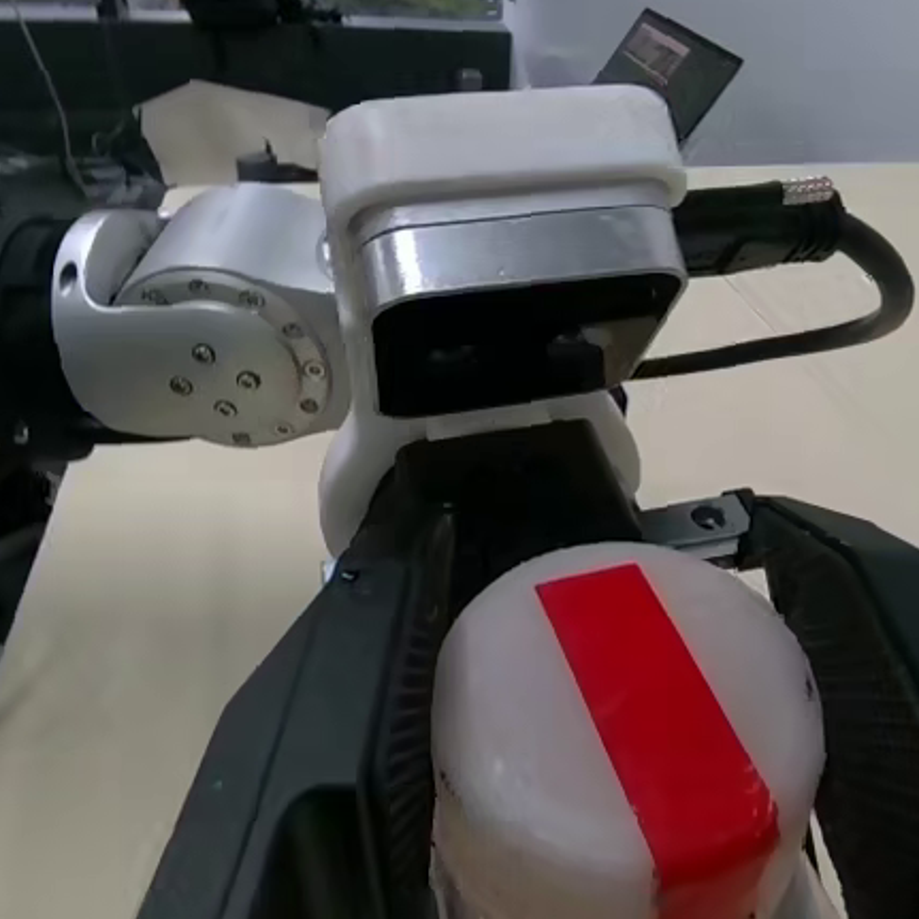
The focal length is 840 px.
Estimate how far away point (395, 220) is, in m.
0.093
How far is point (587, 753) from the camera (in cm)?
7.2
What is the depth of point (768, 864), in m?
0.070
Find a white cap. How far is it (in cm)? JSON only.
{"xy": [627, 738], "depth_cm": 7.2}
